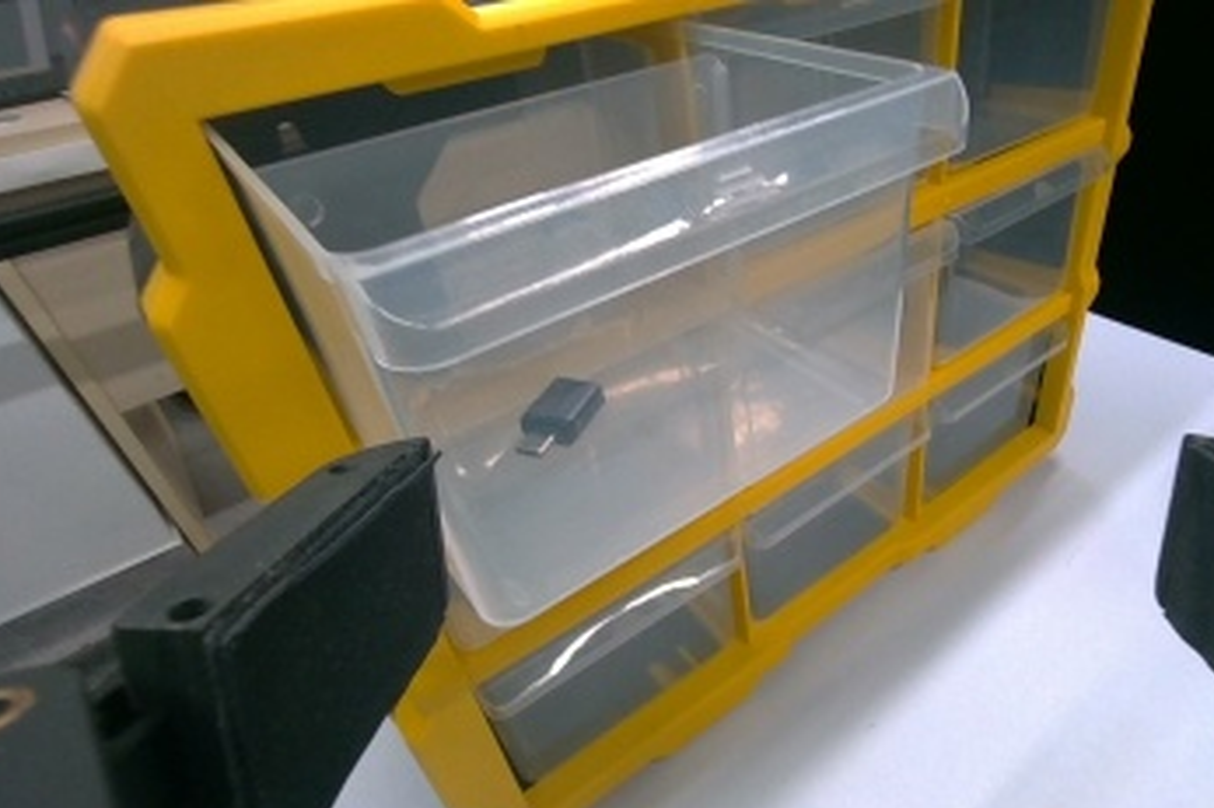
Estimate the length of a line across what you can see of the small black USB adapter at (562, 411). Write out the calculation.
Physical size ≈ 1.6 cm
Endpoints: (527, 452), (587, 383)
Size in pixels = √((587 - 527)² + (452 - 383)²) = 91 px
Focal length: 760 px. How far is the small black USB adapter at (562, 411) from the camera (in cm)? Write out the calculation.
Distance = focal length × physical size / size in pixels = 760 × 1.6 / 91 = 13.4 cm
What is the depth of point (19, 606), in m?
1.201
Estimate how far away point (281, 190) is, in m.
0.145
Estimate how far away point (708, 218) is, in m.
0.115
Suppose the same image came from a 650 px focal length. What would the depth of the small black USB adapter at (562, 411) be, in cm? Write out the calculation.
Distance = focal length × physical size / size in pixels = 650 × 1.6 / 91 = 11.4 cm
